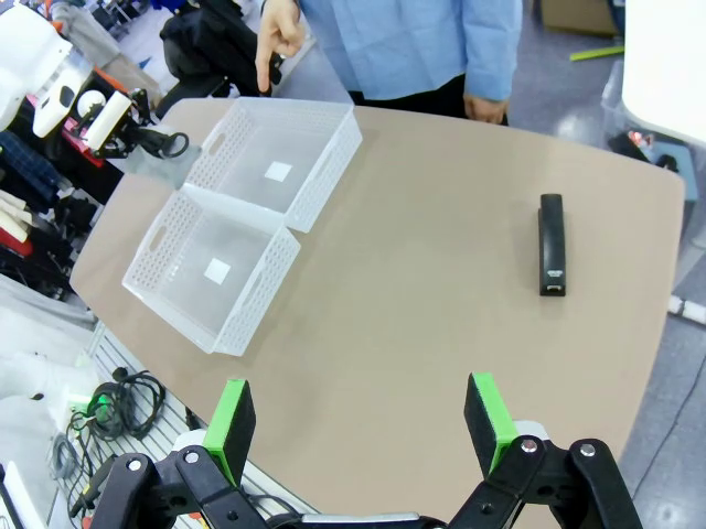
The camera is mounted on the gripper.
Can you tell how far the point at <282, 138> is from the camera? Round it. 73cm
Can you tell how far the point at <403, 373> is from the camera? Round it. 47cm
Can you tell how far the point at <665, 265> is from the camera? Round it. 39cm
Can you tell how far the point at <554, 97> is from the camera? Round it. 158cm
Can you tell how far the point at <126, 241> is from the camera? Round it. 82cm
